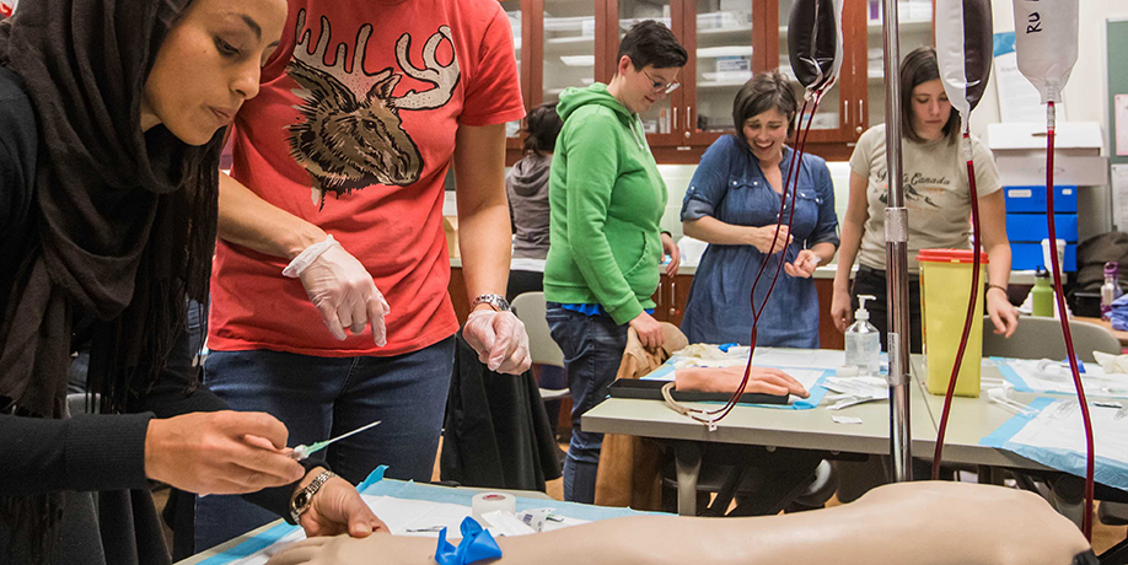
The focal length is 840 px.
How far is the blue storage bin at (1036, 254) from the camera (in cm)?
381.8
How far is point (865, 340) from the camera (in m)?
1.939
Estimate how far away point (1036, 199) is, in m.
3.834
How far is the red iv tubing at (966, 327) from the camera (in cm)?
78.0
